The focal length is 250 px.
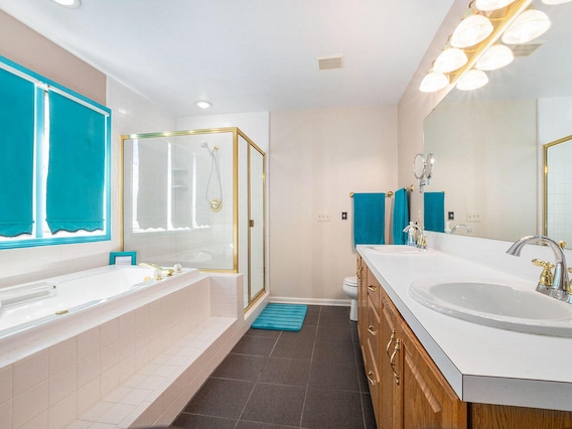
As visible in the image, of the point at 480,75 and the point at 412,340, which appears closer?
the point at 412,340

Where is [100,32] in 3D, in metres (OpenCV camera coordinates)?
(-1.32, -1.30, 1.82)

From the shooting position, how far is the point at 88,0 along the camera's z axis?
1.56 metres

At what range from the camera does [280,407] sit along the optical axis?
52.7 inches

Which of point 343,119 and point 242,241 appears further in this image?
point 343,119

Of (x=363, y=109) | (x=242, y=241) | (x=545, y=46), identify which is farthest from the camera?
(x=363, y=109)

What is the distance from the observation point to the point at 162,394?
122cm

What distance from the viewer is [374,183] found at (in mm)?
2820

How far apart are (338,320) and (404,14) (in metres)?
2.54

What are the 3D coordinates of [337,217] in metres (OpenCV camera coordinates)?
(0.62, 0.03, 2.89)

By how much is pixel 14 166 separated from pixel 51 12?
1.02 meters

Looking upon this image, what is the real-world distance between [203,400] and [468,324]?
147cm

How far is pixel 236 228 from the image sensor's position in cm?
230

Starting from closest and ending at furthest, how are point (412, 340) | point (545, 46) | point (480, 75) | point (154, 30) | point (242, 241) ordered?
1. point (412, 340)
2. point (545, 46)
3. point (480, 75)
4. point (154, 30)
5. point (242, 241)

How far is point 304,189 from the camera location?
2.96 metres

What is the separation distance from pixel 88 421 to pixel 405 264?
157 centimetres

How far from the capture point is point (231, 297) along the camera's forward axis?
212 centimetres

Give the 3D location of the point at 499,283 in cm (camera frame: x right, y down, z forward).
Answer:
(74, 24, 81)

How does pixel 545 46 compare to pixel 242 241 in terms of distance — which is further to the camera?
pixel 242 241

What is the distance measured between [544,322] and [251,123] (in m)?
3.08

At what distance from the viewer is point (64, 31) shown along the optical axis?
6.01ft

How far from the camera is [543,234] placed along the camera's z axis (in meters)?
0.84

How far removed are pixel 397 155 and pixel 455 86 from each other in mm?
1335
